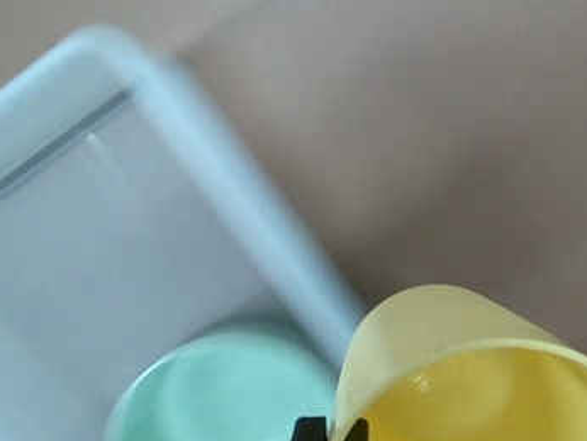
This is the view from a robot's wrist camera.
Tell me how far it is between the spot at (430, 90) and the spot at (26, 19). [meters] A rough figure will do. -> 0.20 m
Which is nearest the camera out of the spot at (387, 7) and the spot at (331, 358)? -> the spot at (387, 7)
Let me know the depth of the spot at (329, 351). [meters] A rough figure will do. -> 0.37 m
